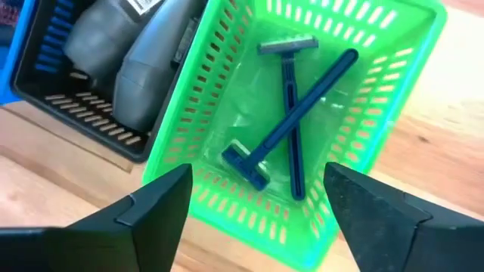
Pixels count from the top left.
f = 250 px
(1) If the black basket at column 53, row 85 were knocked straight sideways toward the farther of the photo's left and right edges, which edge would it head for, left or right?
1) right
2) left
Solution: 1
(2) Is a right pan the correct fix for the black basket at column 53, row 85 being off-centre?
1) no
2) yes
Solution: 1
